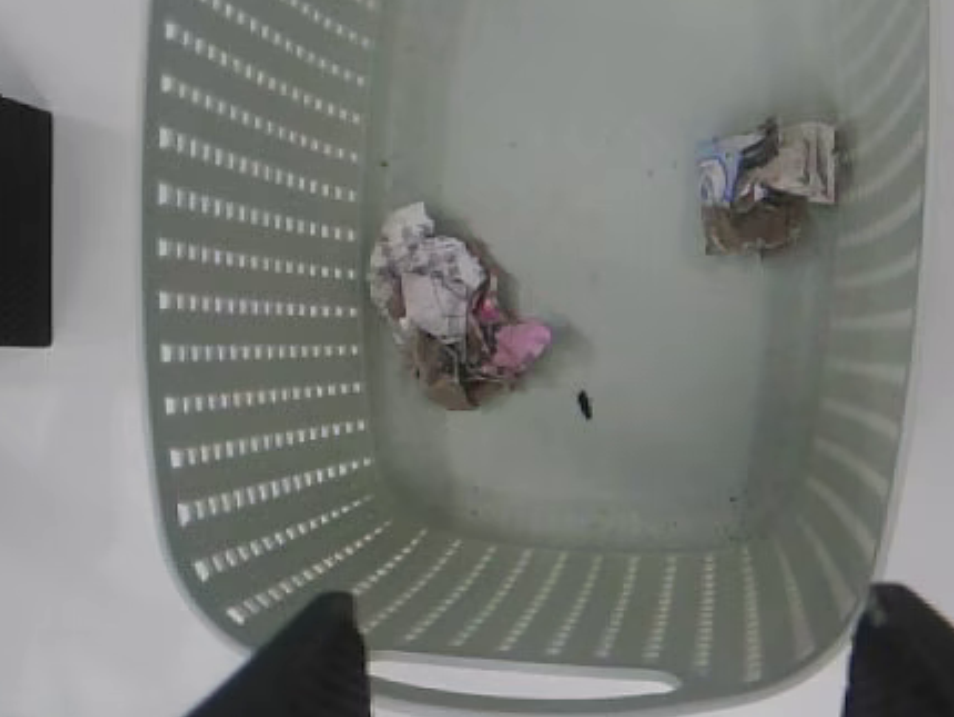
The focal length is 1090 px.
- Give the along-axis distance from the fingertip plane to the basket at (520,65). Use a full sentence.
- Projected onto the approach axis, the distance from the fingertips to the basket comes to 22.0 cm.
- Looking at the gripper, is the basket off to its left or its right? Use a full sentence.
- To center on the basket, the arm must translate left.
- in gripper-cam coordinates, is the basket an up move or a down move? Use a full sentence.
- In this camera frame, the fingers aim at the basket once they move up.
